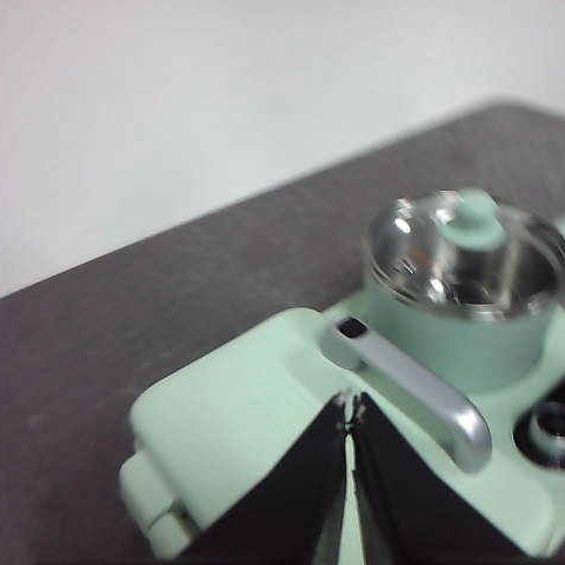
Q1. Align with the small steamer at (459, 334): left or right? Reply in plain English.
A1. The small steamer at (459, 334)? right.

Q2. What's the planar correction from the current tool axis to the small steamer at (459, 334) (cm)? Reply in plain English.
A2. The gripper should go 7.5 centimetres right and 9.4 centimetres down.

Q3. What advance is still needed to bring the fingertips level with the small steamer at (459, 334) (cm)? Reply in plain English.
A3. I'd say 23.2 centimetres.

